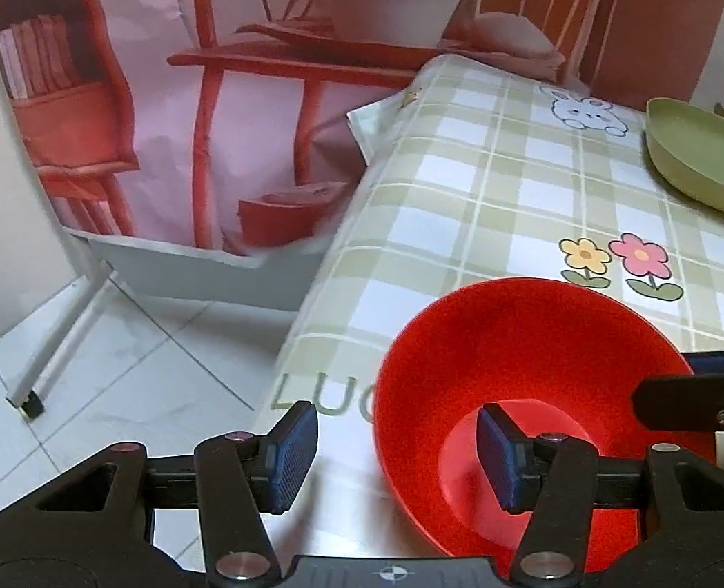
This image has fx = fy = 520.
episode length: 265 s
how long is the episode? The episode is 265 seconds long.
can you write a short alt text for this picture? A black gripper reaches toward a red bowl on a checkered tablecloth.
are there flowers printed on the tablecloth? yes, there are
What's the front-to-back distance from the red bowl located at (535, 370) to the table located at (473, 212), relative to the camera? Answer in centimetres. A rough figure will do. ~11 cm
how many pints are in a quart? There are 2 pints in a quart.
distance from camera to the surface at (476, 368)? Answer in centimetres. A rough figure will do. ~19 cm
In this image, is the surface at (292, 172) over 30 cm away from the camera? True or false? true
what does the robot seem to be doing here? picking up or moving a bowl
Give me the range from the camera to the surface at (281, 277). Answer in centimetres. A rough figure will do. ~68 cm
